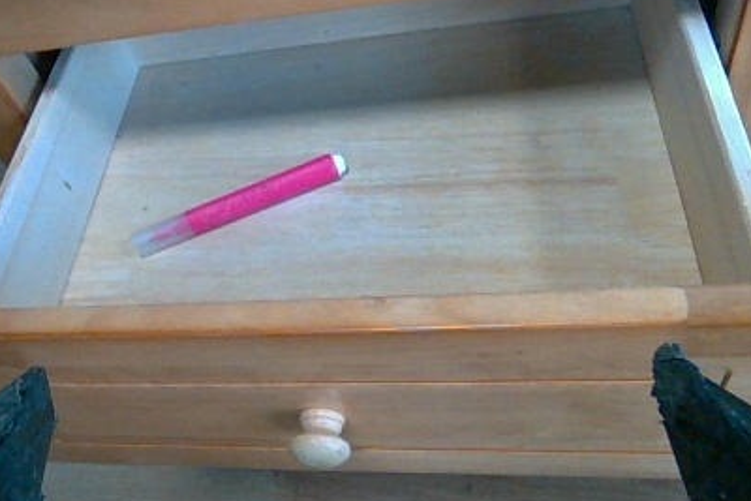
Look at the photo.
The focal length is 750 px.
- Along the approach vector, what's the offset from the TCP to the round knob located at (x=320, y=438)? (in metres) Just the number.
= 0.137
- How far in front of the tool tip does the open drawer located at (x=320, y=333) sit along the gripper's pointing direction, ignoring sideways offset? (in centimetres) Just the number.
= 12.8
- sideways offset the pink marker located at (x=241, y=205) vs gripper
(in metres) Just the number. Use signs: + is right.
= -0.033
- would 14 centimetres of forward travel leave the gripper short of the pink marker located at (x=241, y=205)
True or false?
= True.
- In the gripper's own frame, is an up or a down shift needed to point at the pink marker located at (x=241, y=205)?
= down
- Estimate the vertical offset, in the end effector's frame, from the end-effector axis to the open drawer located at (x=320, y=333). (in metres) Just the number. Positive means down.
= 0.093
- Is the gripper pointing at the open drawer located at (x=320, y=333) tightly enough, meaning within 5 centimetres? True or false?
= False.
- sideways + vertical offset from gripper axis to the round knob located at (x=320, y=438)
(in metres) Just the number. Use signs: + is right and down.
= [0.006, 0.154]
